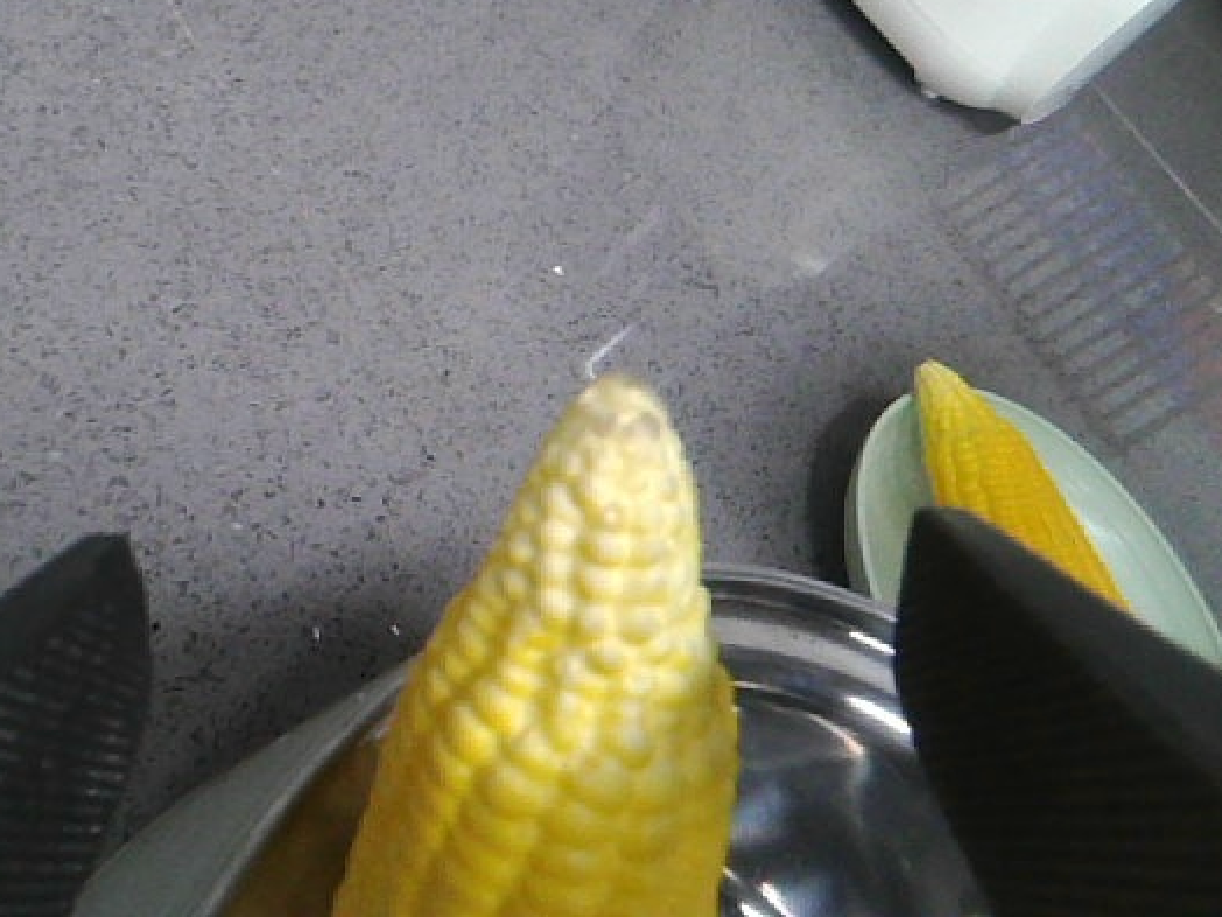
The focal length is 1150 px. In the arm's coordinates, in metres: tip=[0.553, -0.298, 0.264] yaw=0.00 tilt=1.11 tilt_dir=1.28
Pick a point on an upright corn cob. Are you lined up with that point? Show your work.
Upright corn cob: at (560, 733)
Where the gripper would land, going straight down: (307, 734)
Offset right in the picture: about -0.014 m (as if seen from straight overhead; perspective puts the point's pixel right of the landing spot)
Offset up in the picture: about -0.024 m
Picture right, in the arm's axes = (cos(yaw), sin(yaw)) = (cos(0.00), sin(0.00)) = (1.000, 0.000)
Picture up, in the arm's axes = (-sin(yaw), cos(yaw)) = (0.000, 1.000)
Move = offset right * picture right + offset up * picture up = -0.014 * (1.000, 0.000) + (-0.024) * (0.000, 1.000) = (-0.014, -0.024) m
Goal = tip + move = (0.553, -0.298) + (-0.014, -0.024) = (0.539, -0.322) m
Length of the move = sqrt((-0.014)^2 + (-0.024)^2) = 0.028 m
Lined up (within 0.02 m)? 0.028 >= 0.02, so no
